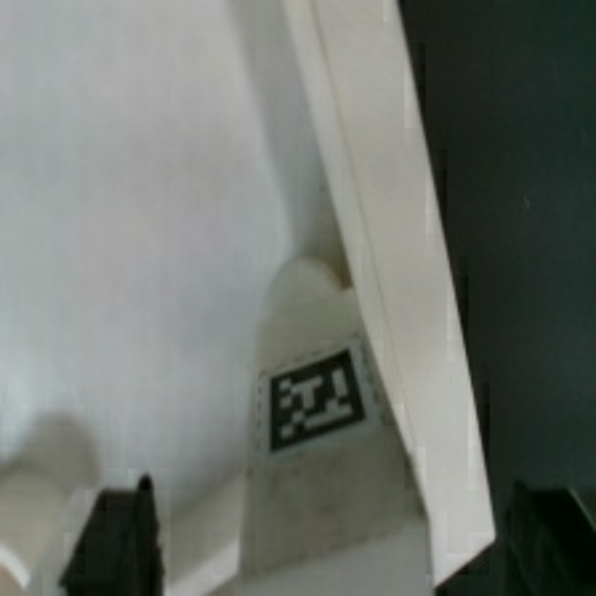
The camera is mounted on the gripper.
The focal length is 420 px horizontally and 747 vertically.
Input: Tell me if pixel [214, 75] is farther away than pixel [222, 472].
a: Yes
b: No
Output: b
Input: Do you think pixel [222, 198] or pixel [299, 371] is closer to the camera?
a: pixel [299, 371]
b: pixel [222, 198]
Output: a
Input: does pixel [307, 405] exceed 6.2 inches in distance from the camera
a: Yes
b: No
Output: b
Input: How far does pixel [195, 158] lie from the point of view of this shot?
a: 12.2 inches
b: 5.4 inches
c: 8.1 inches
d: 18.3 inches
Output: b
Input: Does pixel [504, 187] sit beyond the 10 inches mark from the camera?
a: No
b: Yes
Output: a
